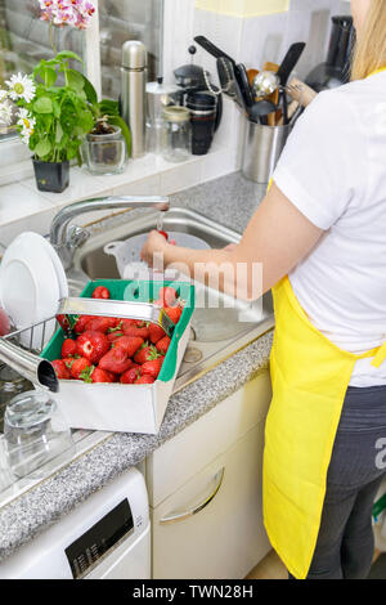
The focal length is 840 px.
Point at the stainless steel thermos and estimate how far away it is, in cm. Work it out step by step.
Position in the image: (134, 93)
Endpoints: (133, 40), (135, 157)
Apparent size = √((135 - 133)² + (157 - 40)²) = 117 px
Physical size ≈ 26.6 cm
Distance from the camera = focal length · physical size / apparent size = 840 · 26.6 / 117 = 191.0 cm
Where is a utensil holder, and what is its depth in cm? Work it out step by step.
Position in the image: (263, 149)
Endpoints: (252, 179), (270, 126)
Apparent size = √((270 - 252)² + (179 - 126)²) = 56 px
Physical size ≈ 13.8 cm
Distance from the camera = focal length · physical size / apparent size = 840 · 13.8 / 56 = 207.0 cm
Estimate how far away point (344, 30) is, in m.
2.106
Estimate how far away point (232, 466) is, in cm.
169.1
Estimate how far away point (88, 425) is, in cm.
140.4
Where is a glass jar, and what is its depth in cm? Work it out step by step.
Position in the image: (176, 134)
Endpoints: (176, 106), (176, 161)
Apparent size = 161 - 106 = 55 px
Physical size ≈ 13.3 cm
Distance from the camera = focal length · physical size / apparent size = 840 · 13.3 / 55 = 203.1 cm
